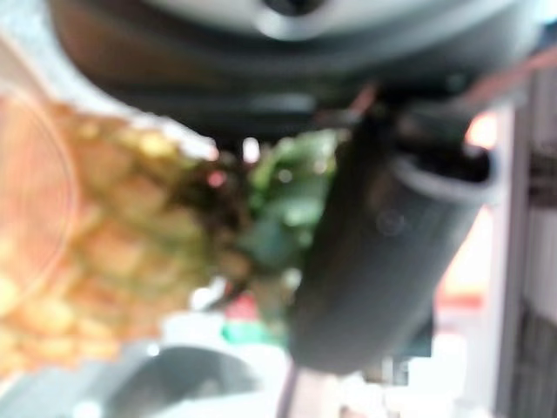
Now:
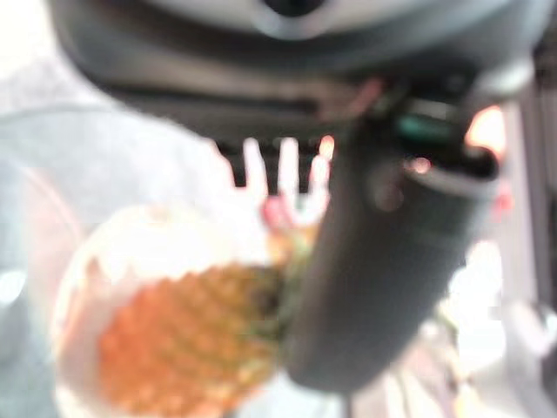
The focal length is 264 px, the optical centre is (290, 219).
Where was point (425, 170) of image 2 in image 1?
moved
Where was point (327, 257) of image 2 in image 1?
moved
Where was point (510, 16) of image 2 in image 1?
on the gripper
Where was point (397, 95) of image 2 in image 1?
on the gripper
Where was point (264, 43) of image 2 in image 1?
on the gripper
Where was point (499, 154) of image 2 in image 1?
on the gripper
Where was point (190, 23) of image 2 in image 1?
on the gripper
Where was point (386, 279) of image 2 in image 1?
on the gripper
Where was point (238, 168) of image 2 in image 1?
moved
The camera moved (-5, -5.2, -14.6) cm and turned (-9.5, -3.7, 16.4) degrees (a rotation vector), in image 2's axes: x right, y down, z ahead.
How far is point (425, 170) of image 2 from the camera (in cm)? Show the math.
Match in image 1: it moved, so can't triangulate
Depth ≈ 5.5 cm
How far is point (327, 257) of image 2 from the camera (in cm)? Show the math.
Match in image 1: it moved, so can't triangulate
Depth ≈ 7.4 cm
